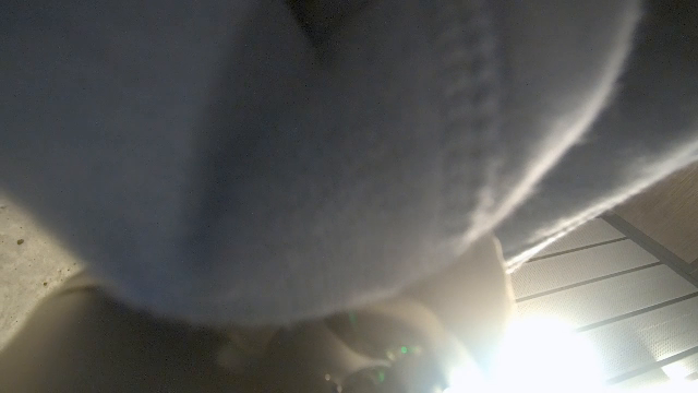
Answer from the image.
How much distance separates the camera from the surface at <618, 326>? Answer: Roughly 1.329m
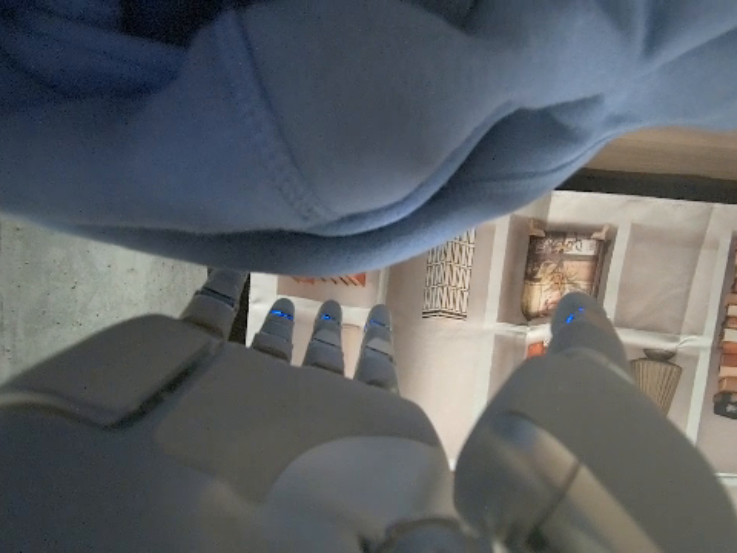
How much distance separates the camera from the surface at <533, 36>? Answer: Roughly 0.083m
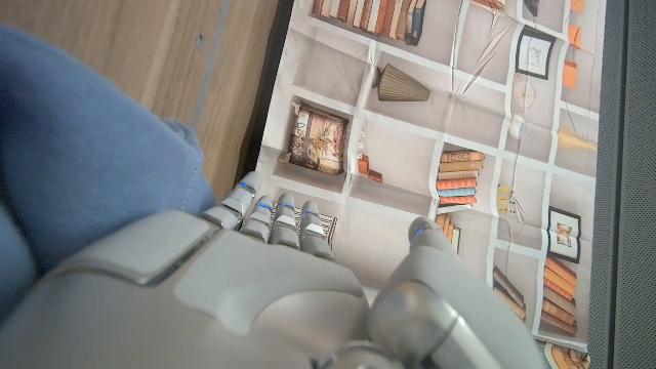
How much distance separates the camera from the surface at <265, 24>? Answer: Roughly 0.442m
